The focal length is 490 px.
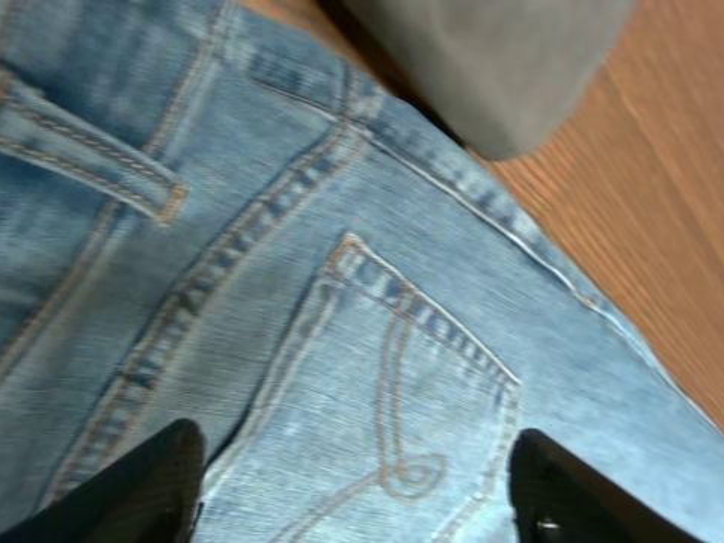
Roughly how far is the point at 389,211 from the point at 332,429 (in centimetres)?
8.1

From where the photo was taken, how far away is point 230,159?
0.14 m

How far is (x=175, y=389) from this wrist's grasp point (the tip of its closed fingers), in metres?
0.07

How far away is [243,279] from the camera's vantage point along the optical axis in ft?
0.49

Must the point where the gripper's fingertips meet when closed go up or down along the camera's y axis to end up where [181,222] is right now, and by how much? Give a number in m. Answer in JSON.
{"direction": "up", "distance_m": 0.048}

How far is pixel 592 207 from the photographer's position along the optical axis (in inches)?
9.67

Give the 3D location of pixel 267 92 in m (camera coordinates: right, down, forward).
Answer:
(-0.028, -0.053, 0.144)

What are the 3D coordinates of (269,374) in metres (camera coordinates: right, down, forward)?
(-0.030, 0.034, 0.159)

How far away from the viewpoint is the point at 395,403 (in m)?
0.19

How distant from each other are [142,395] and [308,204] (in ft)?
0.24

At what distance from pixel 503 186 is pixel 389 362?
0.09 m

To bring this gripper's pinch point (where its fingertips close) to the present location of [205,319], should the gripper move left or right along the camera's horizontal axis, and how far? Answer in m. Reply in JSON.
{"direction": "left", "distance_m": 0.045}

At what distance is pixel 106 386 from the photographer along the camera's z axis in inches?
5.34

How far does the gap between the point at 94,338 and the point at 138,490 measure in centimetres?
7.6

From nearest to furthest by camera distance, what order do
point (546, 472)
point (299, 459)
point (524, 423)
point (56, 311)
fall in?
point (546, 472)
point (56, 311)
point (299, 459)
point (524, 423)

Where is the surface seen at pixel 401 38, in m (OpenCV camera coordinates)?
(0.012, -0.069, 0.145)

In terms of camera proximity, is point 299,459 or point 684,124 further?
point 684,124

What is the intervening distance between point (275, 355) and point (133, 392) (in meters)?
0.04

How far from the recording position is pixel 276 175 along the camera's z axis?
0.14 m

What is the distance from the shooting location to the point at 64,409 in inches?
5.18

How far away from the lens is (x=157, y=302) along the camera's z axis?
0.453 ft

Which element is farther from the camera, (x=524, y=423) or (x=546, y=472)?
(x=524, y=423)

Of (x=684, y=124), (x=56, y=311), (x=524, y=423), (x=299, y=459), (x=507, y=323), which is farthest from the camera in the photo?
(x=684, y=124)

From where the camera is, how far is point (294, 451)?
172 mm

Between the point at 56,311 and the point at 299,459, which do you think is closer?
the point at 56,311

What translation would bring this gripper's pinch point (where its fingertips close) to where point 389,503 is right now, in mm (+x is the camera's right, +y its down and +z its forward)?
(13, 62, 108)

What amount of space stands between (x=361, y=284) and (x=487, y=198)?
2.55 inches
